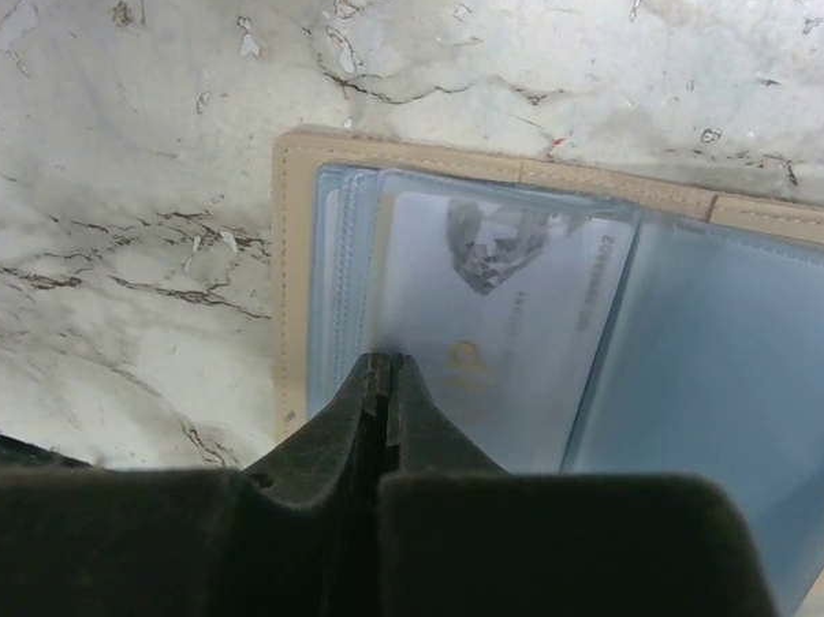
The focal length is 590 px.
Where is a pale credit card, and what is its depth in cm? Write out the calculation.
Pixel: (500, 275)
Edge pixels: (376, 313), (596, 351)
Span in the image = sqrt((596 - 376)**2 + (351 - 313)**2) = 223 px
Physical span ~ 5.6 cm
Distance = focal length * physical span / span in the image = 590 * 5.6 / 223 = 14.8 cm
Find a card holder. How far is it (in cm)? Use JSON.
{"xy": [745, 370], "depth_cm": 13.4}
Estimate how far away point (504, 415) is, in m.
0.160
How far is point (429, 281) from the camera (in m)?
0.144
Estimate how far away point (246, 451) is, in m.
0.188
